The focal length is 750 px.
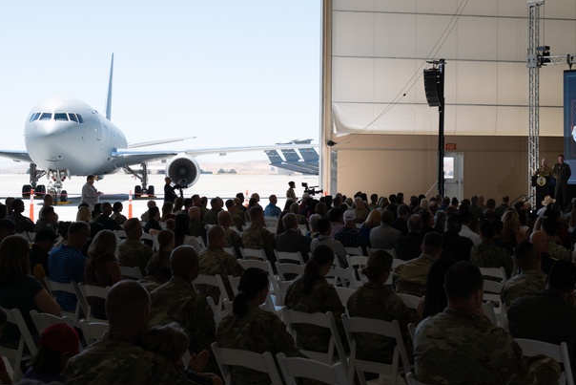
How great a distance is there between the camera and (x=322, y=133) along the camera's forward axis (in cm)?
2263

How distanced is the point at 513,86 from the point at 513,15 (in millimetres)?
2107

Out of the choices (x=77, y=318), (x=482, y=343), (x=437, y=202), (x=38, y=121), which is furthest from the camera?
(x=38, y=121)

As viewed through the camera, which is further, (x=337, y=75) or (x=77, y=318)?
(x=337, y=75)

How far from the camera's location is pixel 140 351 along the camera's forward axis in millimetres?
2770

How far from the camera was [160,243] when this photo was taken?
254 inches

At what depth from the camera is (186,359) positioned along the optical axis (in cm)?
448

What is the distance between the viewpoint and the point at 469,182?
24085 millimetres

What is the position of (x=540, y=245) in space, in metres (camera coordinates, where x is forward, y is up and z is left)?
(6.07, -0.43, -2.02)

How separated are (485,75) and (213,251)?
59.4 ft

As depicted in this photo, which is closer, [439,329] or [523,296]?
[439,329]

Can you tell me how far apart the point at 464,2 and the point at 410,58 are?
236 centimetres

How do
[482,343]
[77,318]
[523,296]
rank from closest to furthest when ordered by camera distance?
[482,343] → [523,296] → [77,318]

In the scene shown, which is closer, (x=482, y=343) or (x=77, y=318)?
(x=482, y=343)

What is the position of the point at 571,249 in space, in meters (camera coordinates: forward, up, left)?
(8.10, -0.61, -3.03)

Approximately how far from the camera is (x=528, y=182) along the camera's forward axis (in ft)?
76.6

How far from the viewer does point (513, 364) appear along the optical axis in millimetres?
3267

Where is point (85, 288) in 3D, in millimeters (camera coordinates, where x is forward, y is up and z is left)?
(5308, -679, 1430)

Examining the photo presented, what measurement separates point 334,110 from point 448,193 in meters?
4.93

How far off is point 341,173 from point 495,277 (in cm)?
1681

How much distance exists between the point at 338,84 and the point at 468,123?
166 inches

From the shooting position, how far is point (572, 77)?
19359 millimetres

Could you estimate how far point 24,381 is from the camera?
1702 millimetres
